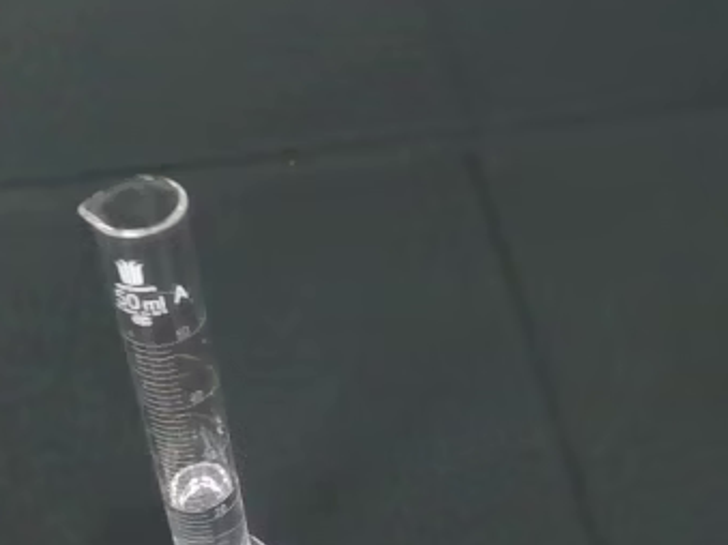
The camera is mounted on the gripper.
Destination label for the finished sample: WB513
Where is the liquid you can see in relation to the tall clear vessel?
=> Inside it, towards the bottom
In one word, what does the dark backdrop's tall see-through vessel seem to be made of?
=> Glass
What's the range from the camera to the surface at (514,99), in cm?
=> around 73.7 cm
closer to camera: the cylinder at (181,445) or the surface at (724,9)?
=> the cylinder at (181,445)
Say the depth of the surface at (372,511). (in cm)
=> around 52.7 cm
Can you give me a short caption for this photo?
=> Graduated cylinder against a dark tiled surface
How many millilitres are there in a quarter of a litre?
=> There are 250 millilitres in a quarter of a litre.
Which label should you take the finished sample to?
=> The finished sample should go to WB513.
Can you tell me which is farther away, the surface at (89,528) or the surface at (329,192)?
=> the surface at (329,192)
